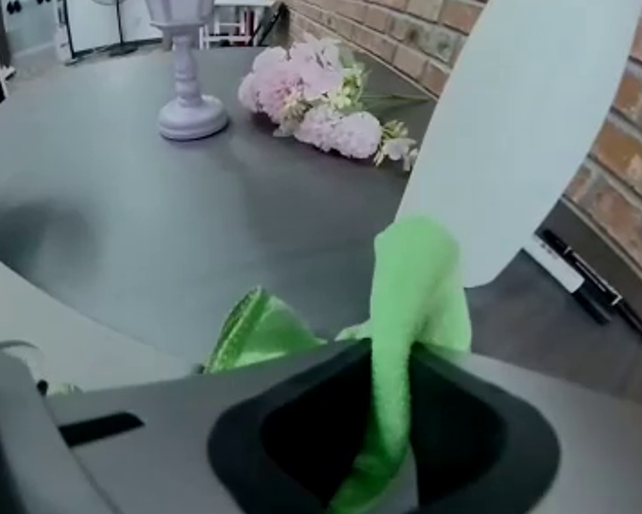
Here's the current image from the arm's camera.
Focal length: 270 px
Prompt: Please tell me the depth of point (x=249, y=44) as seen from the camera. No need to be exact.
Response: roughly 147 cm

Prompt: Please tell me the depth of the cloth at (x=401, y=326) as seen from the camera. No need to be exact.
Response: roughly 10 cm

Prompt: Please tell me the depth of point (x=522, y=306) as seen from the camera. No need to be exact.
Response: roughly 16 cm

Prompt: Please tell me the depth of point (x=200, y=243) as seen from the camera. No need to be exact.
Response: roughly 18 cm

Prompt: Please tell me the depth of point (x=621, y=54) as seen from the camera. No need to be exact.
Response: roughly 5 cm

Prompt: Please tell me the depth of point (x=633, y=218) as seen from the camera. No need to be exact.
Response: roughly 16 cm

